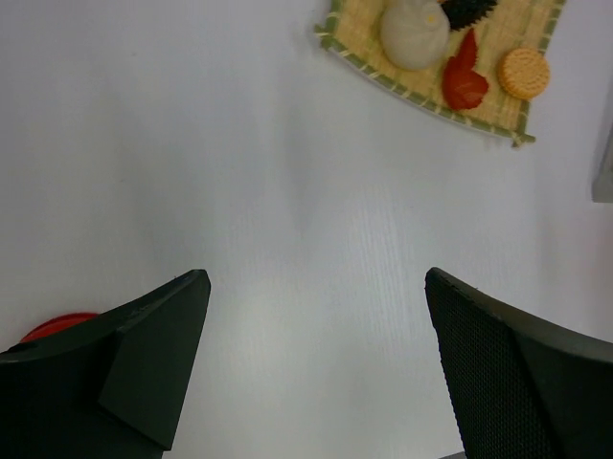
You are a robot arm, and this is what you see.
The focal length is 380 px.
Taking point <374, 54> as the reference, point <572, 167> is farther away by 62 mm.
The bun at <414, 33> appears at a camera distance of 300 mm.
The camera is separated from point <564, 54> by 376 mm.
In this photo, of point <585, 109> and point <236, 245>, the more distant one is point <585, 109>.
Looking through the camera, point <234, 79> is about 306 mm away.
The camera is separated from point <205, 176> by 304 mm.
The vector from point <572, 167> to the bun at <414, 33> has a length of 226 mm.
